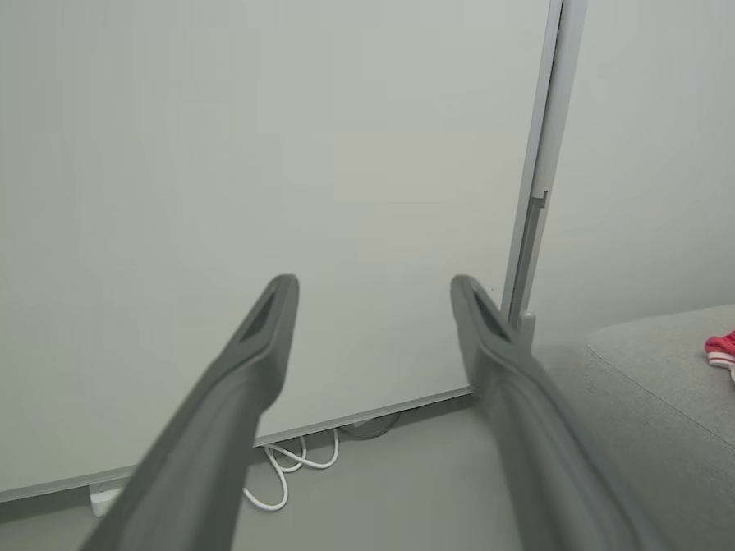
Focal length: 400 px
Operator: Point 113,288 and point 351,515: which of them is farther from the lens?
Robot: Point 351,515
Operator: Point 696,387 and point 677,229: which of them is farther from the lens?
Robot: Point 677,229
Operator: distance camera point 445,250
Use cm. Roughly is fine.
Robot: Approximately 73 cm
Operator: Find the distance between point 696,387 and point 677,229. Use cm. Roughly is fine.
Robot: Approximately 67 cm
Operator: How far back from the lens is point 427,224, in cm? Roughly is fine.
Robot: Approximately 70 cm
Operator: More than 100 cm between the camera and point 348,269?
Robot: No
